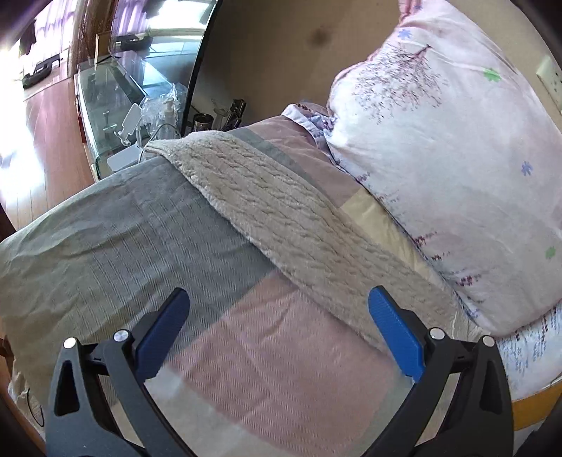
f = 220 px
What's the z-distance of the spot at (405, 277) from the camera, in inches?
Around 8.8 in.

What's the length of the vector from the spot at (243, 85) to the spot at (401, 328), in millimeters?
Around 654 mm.

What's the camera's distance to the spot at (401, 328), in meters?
Around 0.071 m.

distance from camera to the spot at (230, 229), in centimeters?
Around 17.5 cm.

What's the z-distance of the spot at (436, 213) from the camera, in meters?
Around 0.237 m.

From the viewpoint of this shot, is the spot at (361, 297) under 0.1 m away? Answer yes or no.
No.

